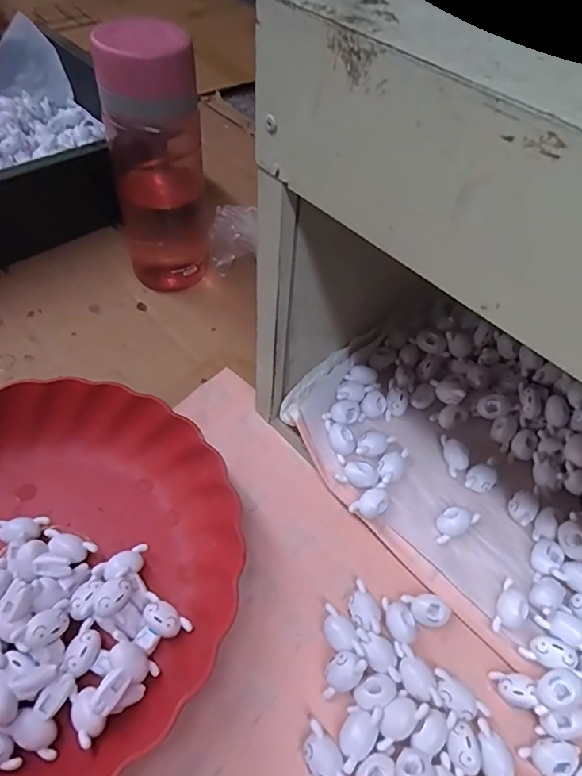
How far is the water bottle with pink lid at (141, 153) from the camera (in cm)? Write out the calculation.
Edges: (134, 17), (184, 290)
Actual size ≈ 22.9 cm
Size in the image = √((184 − 134)² + (290 − 17)²) = 278 px
Focal length ≈ 510 px
Depth = focal length × actual size / size in the image = 510 × 22.9 / 278 = 42.0 cm
